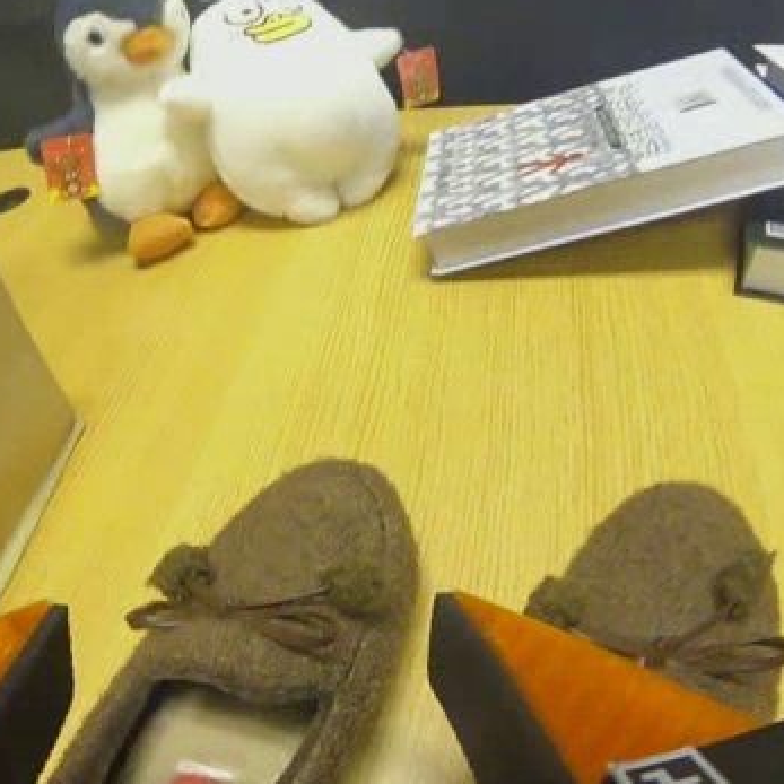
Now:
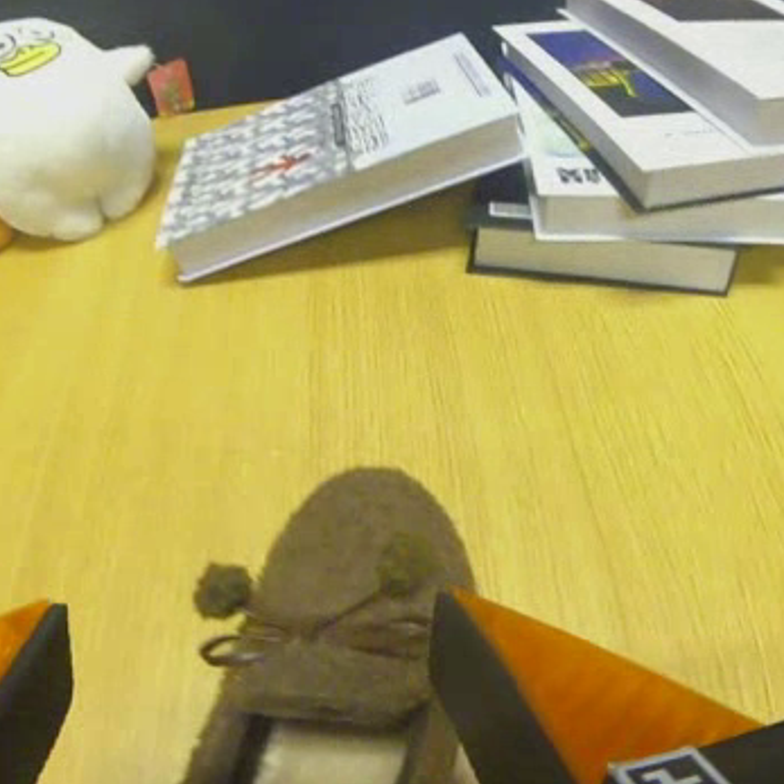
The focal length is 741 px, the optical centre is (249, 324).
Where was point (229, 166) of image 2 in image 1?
[487, 159]
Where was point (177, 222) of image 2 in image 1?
[435, 211]
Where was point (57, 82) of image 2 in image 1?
[305, 55]
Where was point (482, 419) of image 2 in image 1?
[761, 442]
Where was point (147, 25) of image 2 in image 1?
[388, 13]
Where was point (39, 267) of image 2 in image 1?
[269, 247]
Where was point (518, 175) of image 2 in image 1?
out of view
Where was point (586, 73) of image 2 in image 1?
out of view
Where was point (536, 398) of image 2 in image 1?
out of view
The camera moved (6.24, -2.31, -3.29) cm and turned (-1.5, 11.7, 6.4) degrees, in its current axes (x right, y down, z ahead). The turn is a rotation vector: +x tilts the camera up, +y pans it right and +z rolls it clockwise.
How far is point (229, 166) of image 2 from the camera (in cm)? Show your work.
In image 1: (487, 159)
Lens distortion: too large to triangulate
Depth ≈ 52.1 cm
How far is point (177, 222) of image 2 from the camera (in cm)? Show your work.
In image 1: (435, 211)
Lens distortion: too large to triangulate
Depth ≈ 48.8 cm
